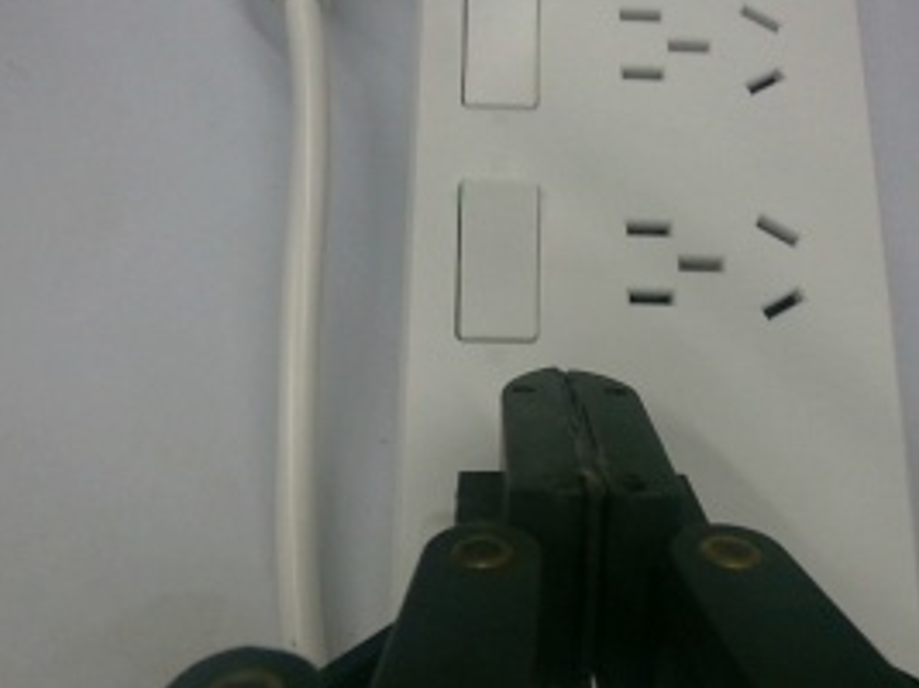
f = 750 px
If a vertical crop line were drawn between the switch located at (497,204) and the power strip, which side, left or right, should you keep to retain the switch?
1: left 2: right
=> 1
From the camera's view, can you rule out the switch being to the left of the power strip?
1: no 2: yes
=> 1
